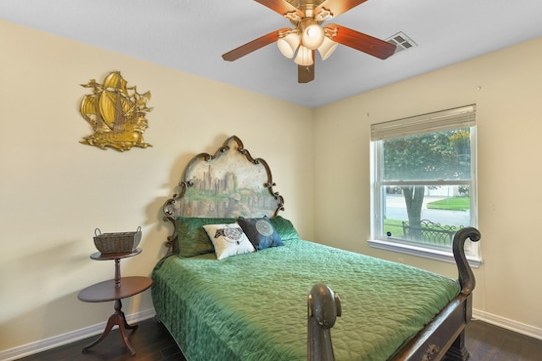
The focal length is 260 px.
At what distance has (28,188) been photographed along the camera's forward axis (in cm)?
215

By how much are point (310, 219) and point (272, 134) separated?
4.72 ft

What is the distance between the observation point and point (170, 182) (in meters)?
2.82

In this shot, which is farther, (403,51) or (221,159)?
(221,159)

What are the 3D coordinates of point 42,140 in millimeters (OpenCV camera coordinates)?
(-1839, -327, 2209)

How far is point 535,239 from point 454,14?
196 cm

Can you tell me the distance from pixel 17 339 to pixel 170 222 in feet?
4.47

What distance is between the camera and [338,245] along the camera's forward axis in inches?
146

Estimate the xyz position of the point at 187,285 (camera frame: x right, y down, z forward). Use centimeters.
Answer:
(-62, 78, 197)

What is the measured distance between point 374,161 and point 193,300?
8.65 feet

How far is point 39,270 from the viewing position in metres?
2.18

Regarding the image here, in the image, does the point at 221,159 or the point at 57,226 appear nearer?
the point at 57,226

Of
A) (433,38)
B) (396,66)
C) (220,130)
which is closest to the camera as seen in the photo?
(433,38)

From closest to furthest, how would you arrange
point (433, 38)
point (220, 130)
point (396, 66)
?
1. point (433, 38)
2. point (396, 66)
3. point (220, 130)

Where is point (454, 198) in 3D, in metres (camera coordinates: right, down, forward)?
(1.92, 0.19, 2.62)

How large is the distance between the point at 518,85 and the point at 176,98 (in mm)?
3280

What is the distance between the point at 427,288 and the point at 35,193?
3.00 m

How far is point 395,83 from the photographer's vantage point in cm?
307

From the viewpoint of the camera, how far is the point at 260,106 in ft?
11.6

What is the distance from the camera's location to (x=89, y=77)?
7.91 feet

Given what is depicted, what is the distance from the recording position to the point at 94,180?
241cm

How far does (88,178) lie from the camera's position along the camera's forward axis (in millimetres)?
2381

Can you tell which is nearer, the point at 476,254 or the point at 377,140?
the point at 476,254
